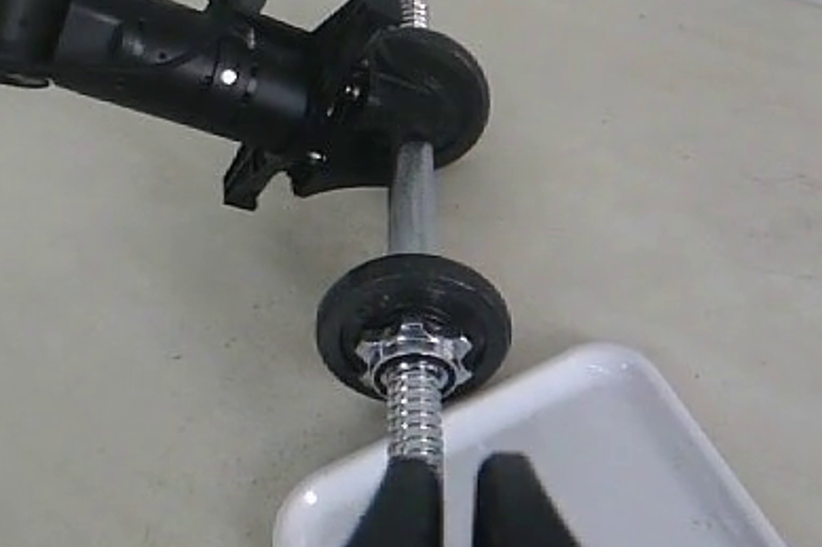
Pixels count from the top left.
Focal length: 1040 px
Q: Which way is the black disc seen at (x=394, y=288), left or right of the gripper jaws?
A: left
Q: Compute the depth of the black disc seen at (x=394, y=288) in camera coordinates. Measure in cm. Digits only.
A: 45.2
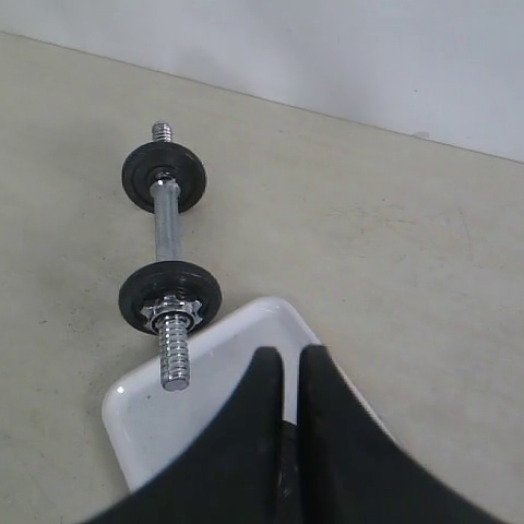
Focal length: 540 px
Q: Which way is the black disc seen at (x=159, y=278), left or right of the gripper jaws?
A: left
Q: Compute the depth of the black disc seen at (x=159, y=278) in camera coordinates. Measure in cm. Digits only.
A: 46.5
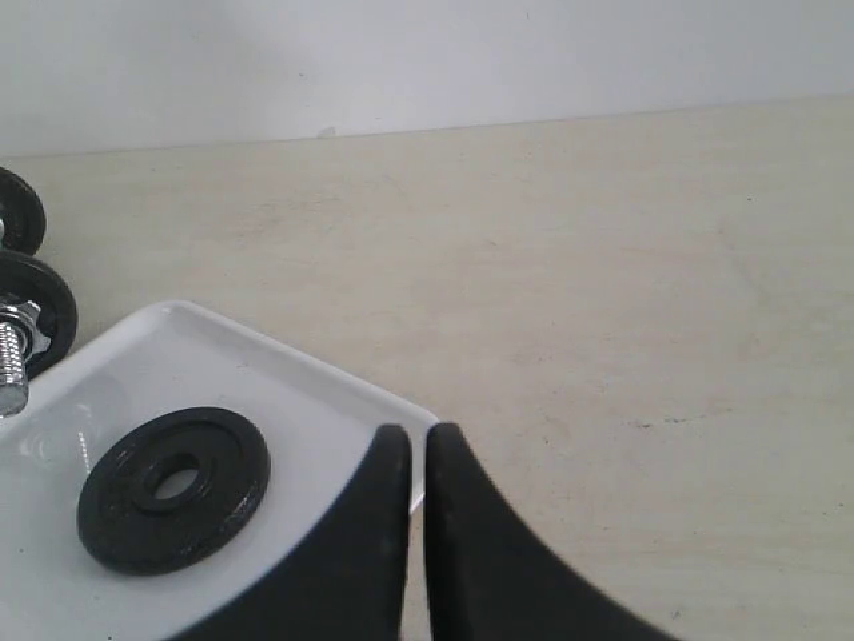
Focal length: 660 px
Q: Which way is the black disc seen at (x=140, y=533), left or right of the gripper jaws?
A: left
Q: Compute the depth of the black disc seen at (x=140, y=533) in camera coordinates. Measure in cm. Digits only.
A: 30.6
